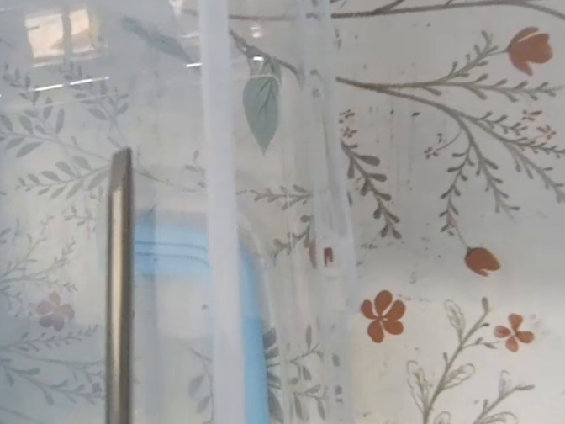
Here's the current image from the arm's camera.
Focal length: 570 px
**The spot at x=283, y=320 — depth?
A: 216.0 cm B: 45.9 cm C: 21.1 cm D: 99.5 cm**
C

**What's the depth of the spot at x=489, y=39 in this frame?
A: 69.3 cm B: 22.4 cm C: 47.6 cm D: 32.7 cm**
B

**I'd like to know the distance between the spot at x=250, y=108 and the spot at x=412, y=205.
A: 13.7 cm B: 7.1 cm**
B

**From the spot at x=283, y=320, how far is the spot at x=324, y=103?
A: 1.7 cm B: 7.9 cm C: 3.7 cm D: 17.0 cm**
B

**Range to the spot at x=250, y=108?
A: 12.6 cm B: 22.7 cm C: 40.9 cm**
B

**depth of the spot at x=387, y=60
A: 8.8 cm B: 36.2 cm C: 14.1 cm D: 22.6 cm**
D

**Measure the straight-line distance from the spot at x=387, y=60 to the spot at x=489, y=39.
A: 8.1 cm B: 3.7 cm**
B

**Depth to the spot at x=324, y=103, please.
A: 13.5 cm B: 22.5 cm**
B

